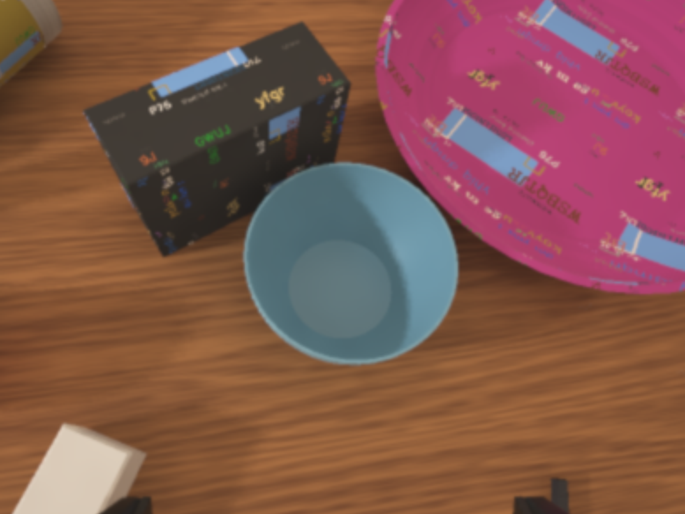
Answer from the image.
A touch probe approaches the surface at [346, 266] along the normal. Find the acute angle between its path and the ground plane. ~90°.
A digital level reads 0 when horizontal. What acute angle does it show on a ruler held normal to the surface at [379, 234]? ~36°.
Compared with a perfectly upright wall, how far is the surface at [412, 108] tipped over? ~60°.
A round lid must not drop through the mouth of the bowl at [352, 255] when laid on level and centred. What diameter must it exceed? ~10 cm.
